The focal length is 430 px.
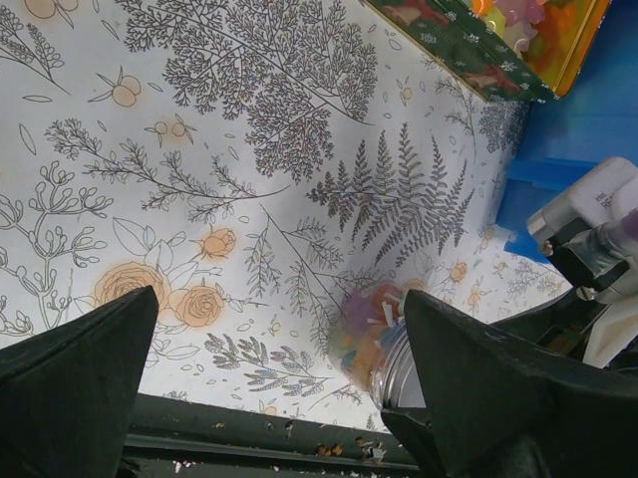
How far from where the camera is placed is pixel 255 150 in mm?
244

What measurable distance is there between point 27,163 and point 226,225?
0.340ft

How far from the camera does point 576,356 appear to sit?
0.174 metres

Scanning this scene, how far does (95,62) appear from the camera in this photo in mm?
188

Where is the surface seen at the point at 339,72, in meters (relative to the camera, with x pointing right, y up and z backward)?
(0.012, 0.100, -0.260)

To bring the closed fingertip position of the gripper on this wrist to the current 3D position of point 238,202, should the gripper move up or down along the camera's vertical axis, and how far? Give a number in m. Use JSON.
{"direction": "up", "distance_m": 0.041}

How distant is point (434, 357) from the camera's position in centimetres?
12.2

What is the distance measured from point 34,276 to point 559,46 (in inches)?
14.31

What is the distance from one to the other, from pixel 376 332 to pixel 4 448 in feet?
0.810

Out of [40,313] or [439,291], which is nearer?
[40,313]

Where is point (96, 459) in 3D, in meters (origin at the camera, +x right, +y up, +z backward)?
(-0.054, -0.053, -0.098)

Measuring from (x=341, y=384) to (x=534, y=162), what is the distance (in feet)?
0.753

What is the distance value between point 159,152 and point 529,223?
0.172m

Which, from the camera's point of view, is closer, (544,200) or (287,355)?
(287,355)

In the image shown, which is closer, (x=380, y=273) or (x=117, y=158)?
(x=117, y=158)

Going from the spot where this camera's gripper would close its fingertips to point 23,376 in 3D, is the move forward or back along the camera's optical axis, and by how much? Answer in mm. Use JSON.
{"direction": "back", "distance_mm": 79}

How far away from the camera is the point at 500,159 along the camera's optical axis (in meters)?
0.365

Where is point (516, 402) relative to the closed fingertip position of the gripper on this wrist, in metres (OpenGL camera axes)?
(0.050, -0.009, 0.069)

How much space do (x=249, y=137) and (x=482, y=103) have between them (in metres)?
0.195

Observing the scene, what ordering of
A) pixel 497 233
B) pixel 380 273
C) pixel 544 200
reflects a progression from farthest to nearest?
pixel 497 233 → pixel 544 200 → pixel 380 273

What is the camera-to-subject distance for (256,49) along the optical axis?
0.750 ft

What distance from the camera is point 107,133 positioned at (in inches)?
7.81

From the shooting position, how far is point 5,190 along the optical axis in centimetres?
18.1

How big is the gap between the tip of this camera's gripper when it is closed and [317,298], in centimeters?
15.0

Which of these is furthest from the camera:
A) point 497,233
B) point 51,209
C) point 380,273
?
point 497,233

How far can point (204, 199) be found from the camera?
0.767 ft

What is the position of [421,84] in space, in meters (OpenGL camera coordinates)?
(0.069, 0.105, -0.298)
